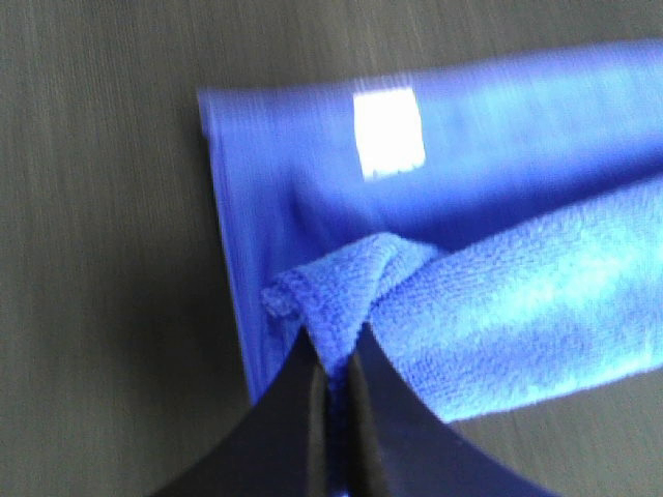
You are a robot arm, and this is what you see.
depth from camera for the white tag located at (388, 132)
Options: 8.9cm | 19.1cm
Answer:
19.1cm
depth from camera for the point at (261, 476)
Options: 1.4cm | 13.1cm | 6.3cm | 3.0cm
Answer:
6.3cm
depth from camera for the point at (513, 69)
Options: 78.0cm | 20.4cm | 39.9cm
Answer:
20.4cm
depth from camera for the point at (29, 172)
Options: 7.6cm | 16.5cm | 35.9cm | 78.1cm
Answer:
16.5cm
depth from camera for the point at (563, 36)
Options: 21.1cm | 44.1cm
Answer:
21.1cm
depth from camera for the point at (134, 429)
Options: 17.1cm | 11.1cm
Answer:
17.1cm
